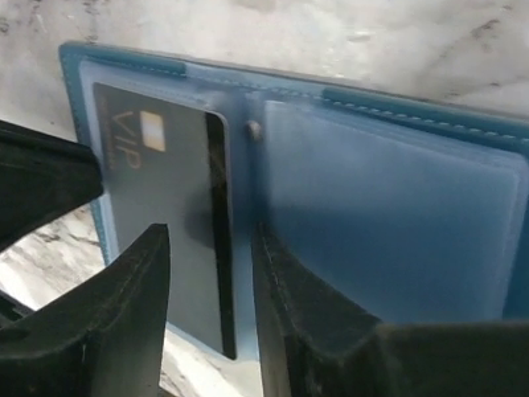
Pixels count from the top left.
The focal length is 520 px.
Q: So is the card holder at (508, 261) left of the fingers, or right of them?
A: right
